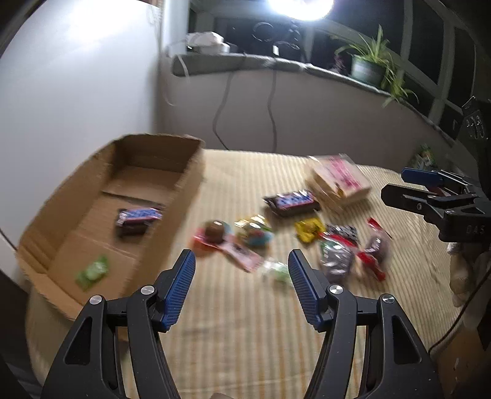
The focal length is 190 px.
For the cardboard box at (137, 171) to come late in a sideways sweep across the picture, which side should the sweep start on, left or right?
Right
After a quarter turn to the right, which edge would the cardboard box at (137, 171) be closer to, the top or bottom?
Top
